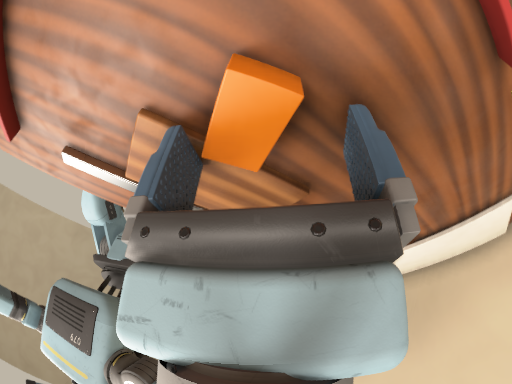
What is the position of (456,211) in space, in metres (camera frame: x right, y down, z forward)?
(0.256, 0.025, 0.198)

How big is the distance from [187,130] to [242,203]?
0.280 feet

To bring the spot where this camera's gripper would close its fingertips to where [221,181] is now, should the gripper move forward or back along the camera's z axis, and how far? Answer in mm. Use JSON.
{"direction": "forward", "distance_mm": 40}

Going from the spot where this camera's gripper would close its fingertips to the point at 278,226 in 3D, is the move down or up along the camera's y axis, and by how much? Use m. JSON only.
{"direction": "down", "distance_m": 0.043}

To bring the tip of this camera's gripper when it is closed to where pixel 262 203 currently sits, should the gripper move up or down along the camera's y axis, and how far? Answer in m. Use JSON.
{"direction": "down", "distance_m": 0.043}

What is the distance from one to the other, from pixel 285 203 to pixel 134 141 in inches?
5.13

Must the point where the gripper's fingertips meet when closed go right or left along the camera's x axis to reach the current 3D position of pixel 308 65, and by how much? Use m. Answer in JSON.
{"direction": "right", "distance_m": 0.020}

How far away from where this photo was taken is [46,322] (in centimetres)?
39.7

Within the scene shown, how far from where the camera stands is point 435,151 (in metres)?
0.127

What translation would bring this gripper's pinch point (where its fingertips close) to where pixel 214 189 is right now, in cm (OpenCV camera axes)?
(-4.0, 3.1, 5.0)

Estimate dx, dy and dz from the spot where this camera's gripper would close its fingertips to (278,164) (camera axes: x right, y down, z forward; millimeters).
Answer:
(10, 13, 31)

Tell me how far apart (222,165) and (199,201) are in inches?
2.32

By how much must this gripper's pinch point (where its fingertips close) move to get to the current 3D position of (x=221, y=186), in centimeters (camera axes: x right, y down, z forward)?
(-3.3, 2.9, 4.6)

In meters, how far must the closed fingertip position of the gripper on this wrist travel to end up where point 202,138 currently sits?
0.041

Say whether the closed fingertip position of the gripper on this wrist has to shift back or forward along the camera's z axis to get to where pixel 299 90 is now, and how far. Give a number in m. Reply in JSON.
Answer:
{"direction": "back", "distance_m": 0.037}

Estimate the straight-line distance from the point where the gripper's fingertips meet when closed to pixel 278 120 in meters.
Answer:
0.026

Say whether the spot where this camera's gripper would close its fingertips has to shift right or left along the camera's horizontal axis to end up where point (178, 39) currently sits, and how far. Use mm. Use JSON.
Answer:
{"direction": "left", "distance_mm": 43}

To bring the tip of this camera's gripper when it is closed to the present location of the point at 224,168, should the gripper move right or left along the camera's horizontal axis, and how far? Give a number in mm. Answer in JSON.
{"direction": "left", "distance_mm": 28}

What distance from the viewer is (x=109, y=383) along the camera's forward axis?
31.8cm

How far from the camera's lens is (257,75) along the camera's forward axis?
8.4 centimetres
